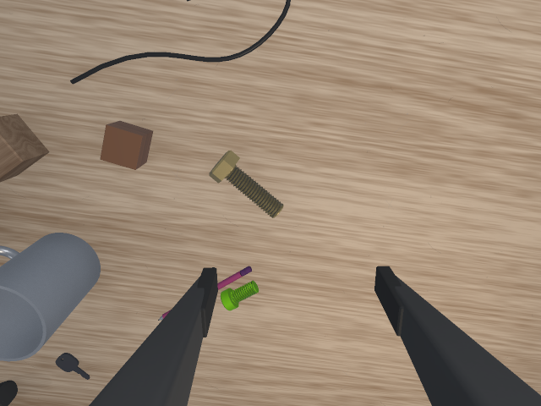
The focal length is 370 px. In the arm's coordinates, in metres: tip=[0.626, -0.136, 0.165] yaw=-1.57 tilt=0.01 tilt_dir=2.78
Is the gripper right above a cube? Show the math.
Cube: pixel (126, 145)
Spot straight below the gripper: (281, 154)
Offset right in the image ~ -0.151 m
Offset up in the image ~ 0.018 m
Image right, in the arm's axes = (cos(yaw), sin(yaw)) = (cos(-1.57), sin(-1.57)) = (0.001, -1.000)
Image up, in the arm's axes = (-sin(yaw), cos(yaw)) = (1.000, 0.001)
Move = offset right * image right + offset up * image up = -0.151 * (0.001, -1.000) + 0.018 * (1.000, 0.001) = (0.018, 0.151) m
Target = tip + move = (0.626, -0.136) + (0.018, 0.151) = (0.644, 0.015) m
Distance to move = sqrt(0.018**2 + 0.151**2) = 0.152 m
Lined up (within 0.02 m)? 0.152 >= 0.02, so no
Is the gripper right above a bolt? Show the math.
Bolt: pixel (245, 183)
Spot straight below the gripper: (281, 154)
Offset right in the image ~ -0.037 m
Offset up in the image ~ -0.025 m
Image right, in the arm's axes = (cos(yaw), sin(yaw)) = (cos(-1.57), sin(-1.57)) = (0.001, -1.000)
Image up, in the arm's axes = (-sin(yaw), cos(yaw)) = (1.000, 0.001)
Move = offset right * image right + offset up * image up = -0.037 * (0.001, -1.000) + (-0.025) * (1.000, 0.001) = (-0.025, 0.037) m
Target = tip + move = (0.626, -0.136) + (-0.025, 0.037) = (0.601, -0.099) m
Distance to move = sqrt((-0.025)**2 + 0.037**2) = 0.045 m
Lined up (within 0.02 m)? 0.045 >= 0.02, so no
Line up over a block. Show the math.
Block: pixel (18, 146)
Spot straight below the gripper: (281, 154)
Offset right in the image ~ -0.254 m
Offset up in the image ~ 0.018 m
Image right, in the arm's axes = (cos(yaw), sin(yaw)) = (cos(-1.57), sin(-1.57)) = (0.001, -1.000)
Image up, in the arm's axes = (-sin(yaw), cos(yaw)) = (1.000, 0.001)
Move = offset right * image right + offset up * image up = -0.254 * (0.001, -1.000) + 0.018 * (1.000, 0.001) = (0.018, 0.254) m
Target = tip + move = (0.626, -0.136) + (0.018, 0.254) = (0.644, 0.118) m
Distance to move = sqrt(0.018**2 + 0.254**2) = 0.255 m
Lined up already (within 0.02 m)? 0.255 >= 0.02, so no
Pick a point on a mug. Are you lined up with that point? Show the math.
Mug: pixel (46, 288)
Spot straight below the gripper: (281, 154)
Offset right in the image ~ -0.222 m
Offset up in the image ~ -0.105 m
Image right, in the arm's axes = (cos(yaw), sin(yaw)) = (cos(-1.57), sin(-1.57)) = (0.001, -1.000)
Image up, in the arm's axes = (-sin(yaw), cos(yaw)) = (1.000, 0.001)
Move = offset right * image right + offset up * image up = -0.222 * (0.001, -1.000) + (-0.105) * (1.000, 0.001) = (-0.105, 0.222) m
Target = tip + move = (0.626, -0.136) + (-0.105, 0.222) = (0.521, 0.086) m
Distance to move = sqrt((-0.105)**2 + 0.222**2) = 0.246 m
Lined up (within 0.02 m)? 0.246 >= 0.02, so no
